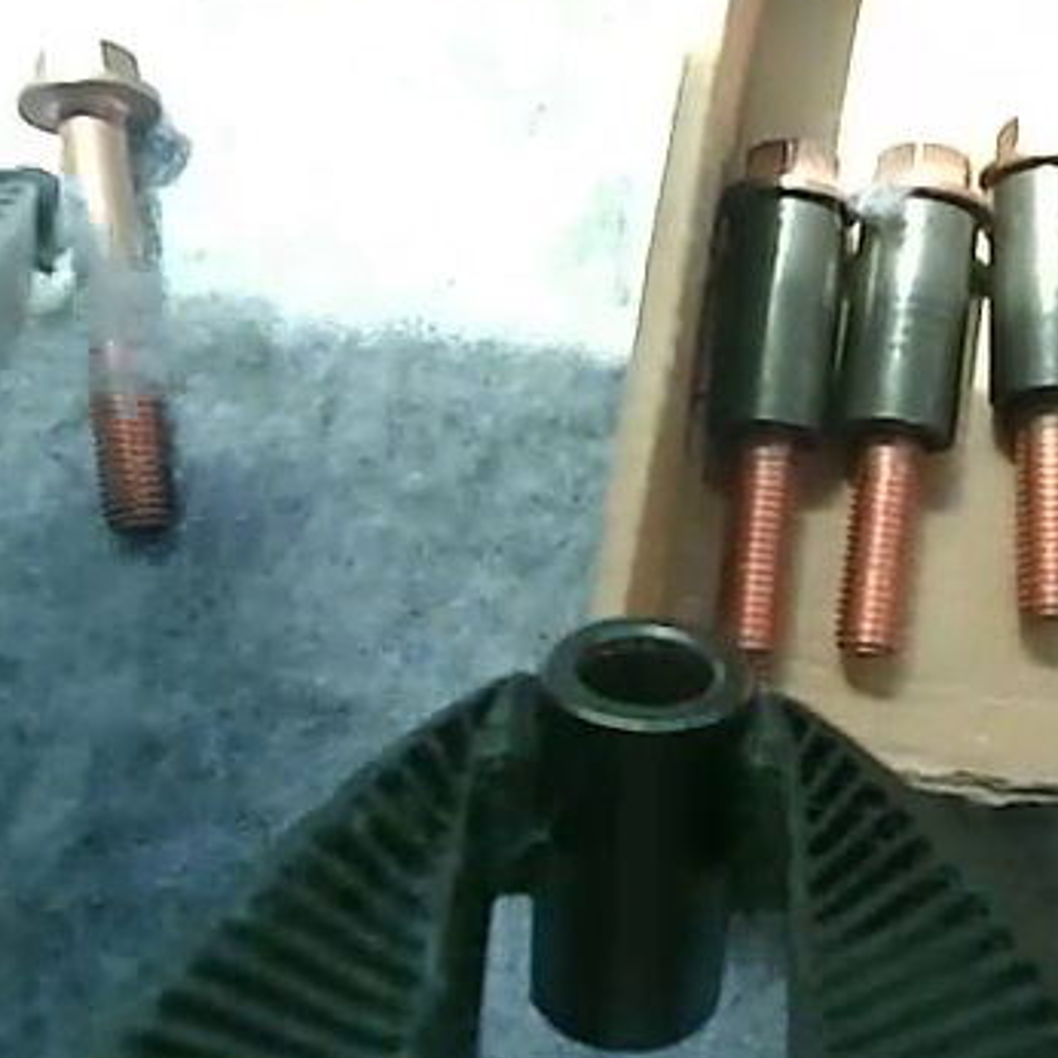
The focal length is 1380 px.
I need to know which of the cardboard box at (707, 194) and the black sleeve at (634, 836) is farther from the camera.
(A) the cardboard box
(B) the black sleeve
A
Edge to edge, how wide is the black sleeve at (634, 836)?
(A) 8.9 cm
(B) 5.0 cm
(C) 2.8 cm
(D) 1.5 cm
D
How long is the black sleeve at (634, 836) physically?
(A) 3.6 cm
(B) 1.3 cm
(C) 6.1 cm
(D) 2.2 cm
A
